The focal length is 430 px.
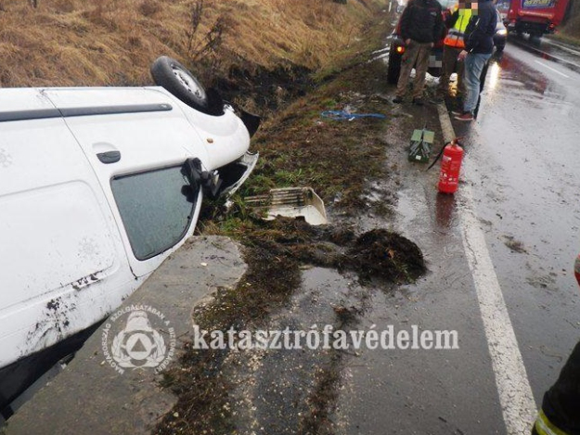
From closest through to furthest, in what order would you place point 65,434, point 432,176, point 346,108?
point 65,434 < point 432,176 < point 346,108

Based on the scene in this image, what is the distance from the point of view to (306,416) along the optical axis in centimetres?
206

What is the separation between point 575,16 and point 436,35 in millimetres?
26469

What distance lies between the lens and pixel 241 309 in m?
2.56

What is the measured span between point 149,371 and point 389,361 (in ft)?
4.36

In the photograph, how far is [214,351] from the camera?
7.40ft

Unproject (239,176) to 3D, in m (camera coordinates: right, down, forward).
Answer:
(-0.47, -0.39, 4.04)

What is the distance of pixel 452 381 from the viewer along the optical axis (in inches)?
95.1

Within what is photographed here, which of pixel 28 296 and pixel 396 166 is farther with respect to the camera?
pixel 396 166

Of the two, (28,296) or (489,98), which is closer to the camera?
(28,296)

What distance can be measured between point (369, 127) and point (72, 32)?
526 centimetres

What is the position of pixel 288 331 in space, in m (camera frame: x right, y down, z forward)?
(-0.01, 0.67, 2.51)

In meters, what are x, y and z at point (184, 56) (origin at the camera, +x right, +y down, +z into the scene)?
(-2.06, -3.15, 8.33)

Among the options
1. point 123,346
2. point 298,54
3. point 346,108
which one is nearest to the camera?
point 123,346

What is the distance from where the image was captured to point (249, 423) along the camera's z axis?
196cm

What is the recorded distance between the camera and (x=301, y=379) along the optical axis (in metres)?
2.25

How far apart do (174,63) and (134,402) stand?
295 centimetres

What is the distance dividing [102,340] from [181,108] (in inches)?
72.9

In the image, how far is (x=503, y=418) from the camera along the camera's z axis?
7.37 feet

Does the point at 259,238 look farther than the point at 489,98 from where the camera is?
No

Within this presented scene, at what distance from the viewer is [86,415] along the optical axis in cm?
179

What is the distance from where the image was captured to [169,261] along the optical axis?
265cm

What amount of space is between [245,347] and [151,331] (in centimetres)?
51
